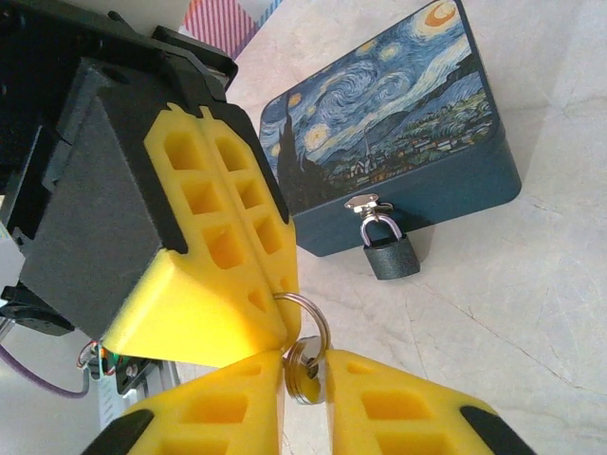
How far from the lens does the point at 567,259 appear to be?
0.688ft

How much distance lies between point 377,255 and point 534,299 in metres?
0.096

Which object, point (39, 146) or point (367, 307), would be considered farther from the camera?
point (367, 307)

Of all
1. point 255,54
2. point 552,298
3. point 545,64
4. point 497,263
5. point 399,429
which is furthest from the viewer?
point 255,54

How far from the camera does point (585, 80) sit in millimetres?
242

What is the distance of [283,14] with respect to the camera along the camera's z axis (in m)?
0.550

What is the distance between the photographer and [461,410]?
0.062m

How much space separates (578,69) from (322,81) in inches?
6.86

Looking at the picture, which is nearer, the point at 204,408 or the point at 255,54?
the point at 204,408

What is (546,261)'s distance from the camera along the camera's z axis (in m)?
0.216

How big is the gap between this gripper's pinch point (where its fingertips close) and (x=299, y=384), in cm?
0.5

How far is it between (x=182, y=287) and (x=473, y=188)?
0.662 ft

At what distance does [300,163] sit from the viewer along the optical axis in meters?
0.271

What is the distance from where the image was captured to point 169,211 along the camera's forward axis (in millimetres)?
74

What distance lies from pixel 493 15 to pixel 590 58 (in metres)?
0.095

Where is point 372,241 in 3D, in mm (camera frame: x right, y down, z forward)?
(52, 9, 265)

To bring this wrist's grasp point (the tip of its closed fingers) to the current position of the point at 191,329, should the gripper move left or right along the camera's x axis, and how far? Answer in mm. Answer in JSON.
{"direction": "left", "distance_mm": 25}

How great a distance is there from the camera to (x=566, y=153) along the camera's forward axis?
0.760 ft

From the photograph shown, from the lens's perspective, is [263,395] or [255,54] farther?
[255,54]

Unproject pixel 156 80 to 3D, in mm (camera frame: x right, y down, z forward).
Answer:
(-37, -38, 95)

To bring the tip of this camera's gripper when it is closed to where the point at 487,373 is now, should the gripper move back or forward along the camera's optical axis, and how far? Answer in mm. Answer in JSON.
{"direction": "forward", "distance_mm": 120}

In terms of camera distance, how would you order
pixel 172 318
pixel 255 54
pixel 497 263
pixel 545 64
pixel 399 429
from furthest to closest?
1. pixel 255 54
2. pixel 545 64
3. pixel 497 263
4. pixel 172 318
5. pixel 399 429

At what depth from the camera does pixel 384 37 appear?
26.7cm

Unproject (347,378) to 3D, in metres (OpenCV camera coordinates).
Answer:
(0.010, 0.030, 0.074)

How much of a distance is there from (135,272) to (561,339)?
218 millimetres

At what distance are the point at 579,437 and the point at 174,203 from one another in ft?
0.716

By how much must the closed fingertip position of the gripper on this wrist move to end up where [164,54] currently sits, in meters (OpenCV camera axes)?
(-0.036, -0.080, 0.003)
